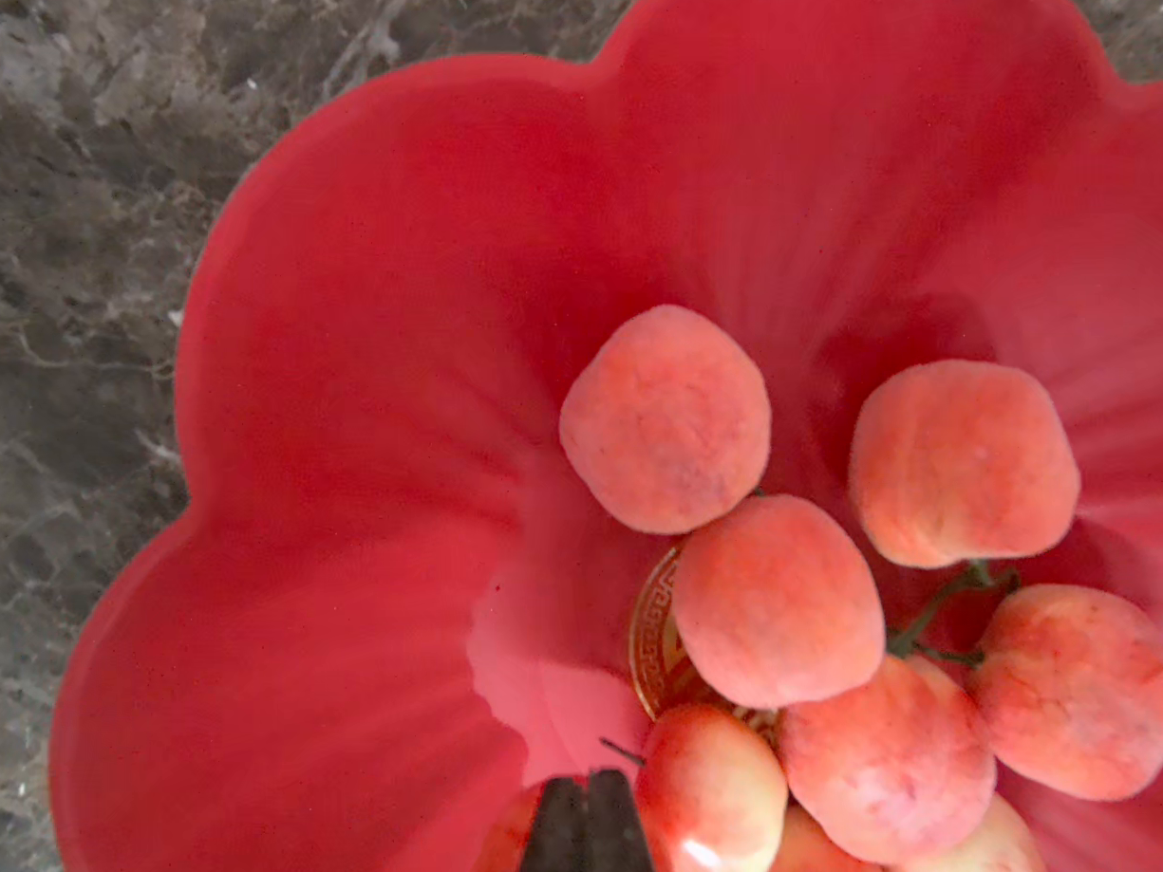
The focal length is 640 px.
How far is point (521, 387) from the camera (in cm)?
13.9
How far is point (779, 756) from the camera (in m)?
0.14
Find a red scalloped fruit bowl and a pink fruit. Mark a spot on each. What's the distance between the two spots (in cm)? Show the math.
Red scalloped fruit bowl: at (850, 152), depth ≈ 11.9 cm
Pink fruit: at (1084, 694), depth ≈ 12.8 cm
Difference in the image plane ≈ 11.0 cm
Depth difference = 12.8 − 11.9 = 0.9 cm
Straight-line distance = √(difference in the image plane² + depth difference²) = √(11.0² + 0.9²) = 11.0 cm
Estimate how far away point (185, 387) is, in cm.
9.7
